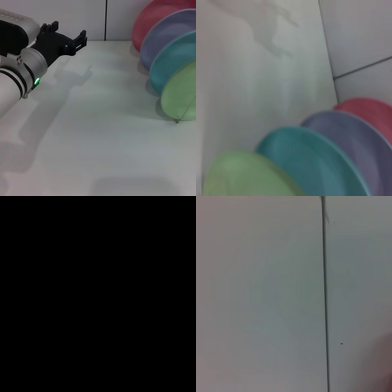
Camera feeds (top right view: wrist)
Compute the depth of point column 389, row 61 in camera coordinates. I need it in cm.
45 centimetres

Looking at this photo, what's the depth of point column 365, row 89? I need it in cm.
49 centimetres

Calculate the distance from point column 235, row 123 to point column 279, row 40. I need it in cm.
18 centimetres

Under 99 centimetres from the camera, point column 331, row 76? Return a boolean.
true

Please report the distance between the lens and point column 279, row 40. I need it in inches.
19 inches

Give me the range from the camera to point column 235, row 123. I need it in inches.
15 inches

